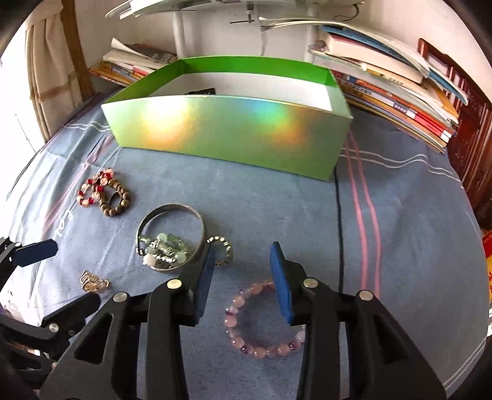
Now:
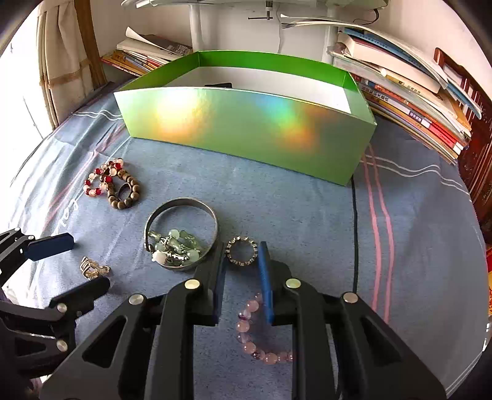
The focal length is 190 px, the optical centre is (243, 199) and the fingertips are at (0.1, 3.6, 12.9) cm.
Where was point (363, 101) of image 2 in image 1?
[341, 96]
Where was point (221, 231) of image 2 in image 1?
[207, 232]
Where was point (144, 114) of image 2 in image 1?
[131, 124]
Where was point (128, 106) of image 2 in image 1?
[115, 118]
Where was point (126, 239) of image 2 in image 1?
[119, 244]
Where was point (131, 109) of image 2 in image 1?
[118, 120]
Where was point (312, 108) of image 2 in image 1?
[291, 108]
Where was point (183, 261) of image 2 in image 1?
[171, 263]
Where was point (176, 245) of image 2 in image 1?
[164, 248]
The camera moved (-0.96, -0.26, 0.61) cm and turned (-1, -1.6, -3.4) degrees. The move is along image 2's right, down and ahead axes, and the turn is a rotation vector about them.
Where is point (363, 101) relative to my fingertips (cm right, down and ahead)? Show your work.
Same point in image 1: (341, 96)
Lens distortion: too large to triangulate
Depth ~ 13.4 cm
Right of the camera ~ 11.4 cm
Down from the camera ~ -9.3 cm
Offset = (right, down, depth) - fingertips = (11.4, -9.3, 13.4) - (0.1, 3.6, 12.9) = (11.3, -12.9, 0.5) cm
Is that point where the fingertips would close? no
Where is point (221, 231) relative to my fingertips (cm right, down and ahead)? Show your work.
Same point in image 1: (207, 232)
Lens distortion: too large to triangulate
Depth ~ 14.0 cm
Right of the camera = (x - centre x) * depth / focal length = (221 - 243) * 14.0 / 190 = -1.6 cm
Down from the camera = (y - centre y) * depth / focal length = (231 - 199) * 14.0 / 190 = 2.4 cm
Offset = (right, down, depth) - fingertips = (-1.6, 2.4, 14.0) - (0.1, 3.6, 12.9) = (-1.7, -1.2, 1.1) cm
Is that point where the fingertips would close? maybe
